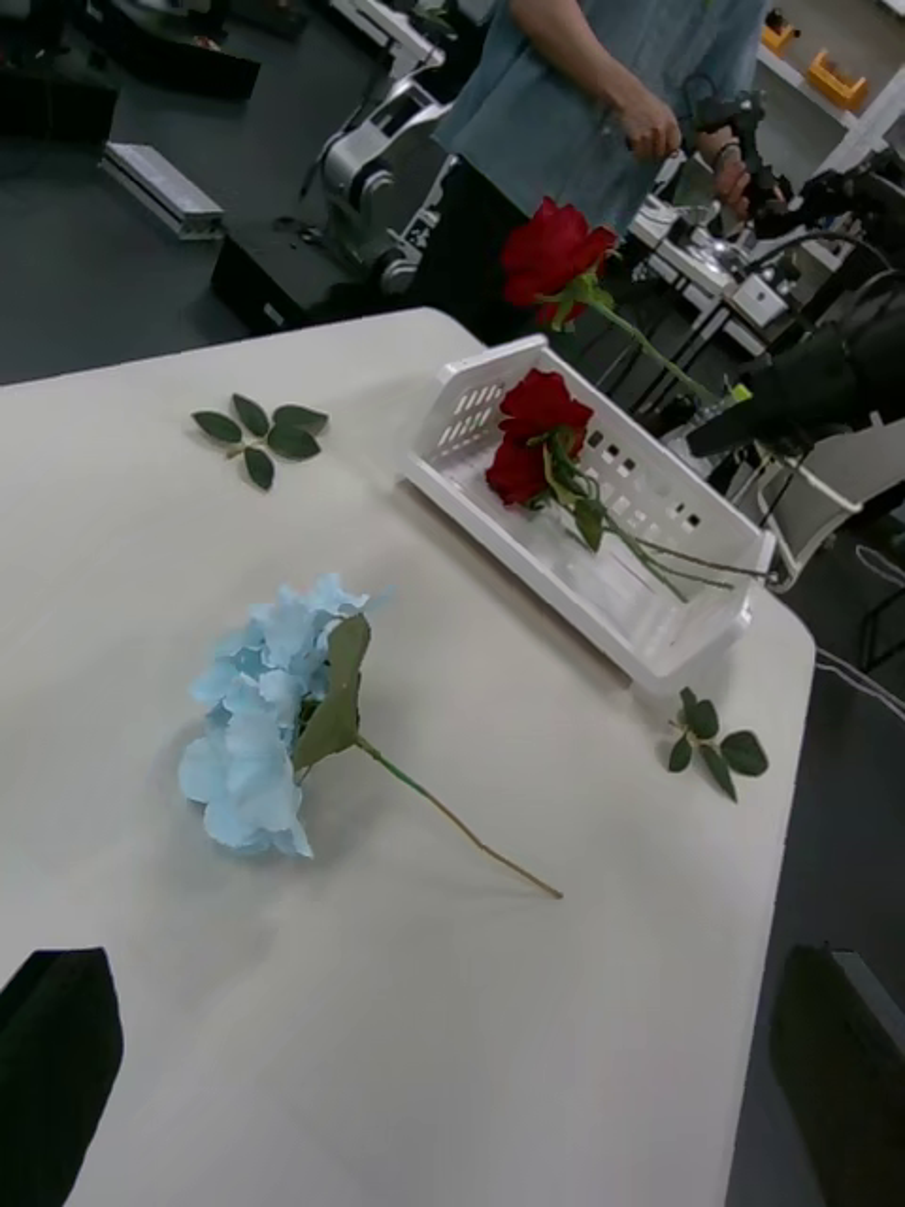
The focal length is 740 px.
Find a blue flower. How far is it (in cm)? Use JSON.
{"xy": [246, 785], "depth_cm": 37.3}
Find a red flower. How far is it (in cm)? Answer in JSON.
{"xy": [536, 404], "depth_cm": 75.8}
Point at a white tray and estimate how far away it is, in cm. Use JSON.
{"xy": [613, 600], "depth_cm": 78.4}
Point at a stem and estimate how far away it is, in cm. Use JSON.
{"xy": [545, 887], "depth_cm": 51.1}
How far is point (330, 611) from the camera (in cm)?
42.0
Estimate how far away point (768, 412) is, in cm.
52.6
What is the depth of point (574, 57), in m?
1.129
